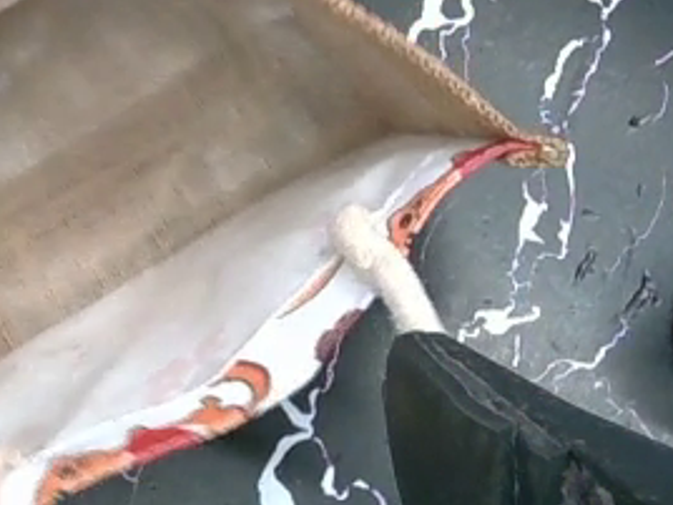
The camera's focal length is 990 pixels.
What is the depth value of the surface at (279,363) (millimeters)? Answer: The surface at (279,363) has a depth from the camera of 226 mm.
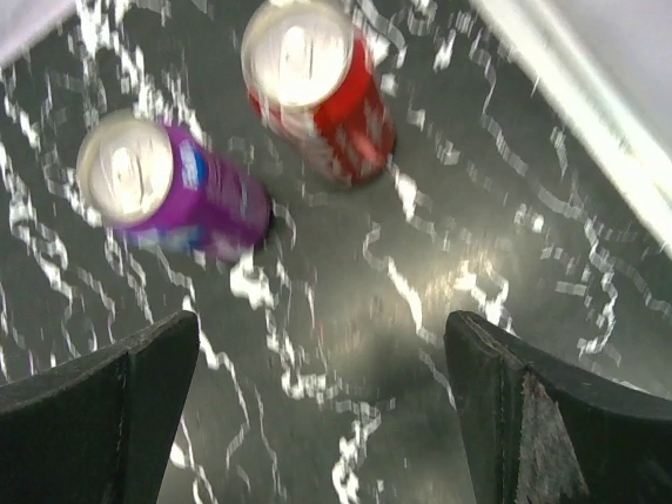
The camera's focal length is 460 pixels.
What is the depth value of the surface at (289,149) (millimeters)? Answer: The surface at (289,149) has a depth from the camera of 335 mm.
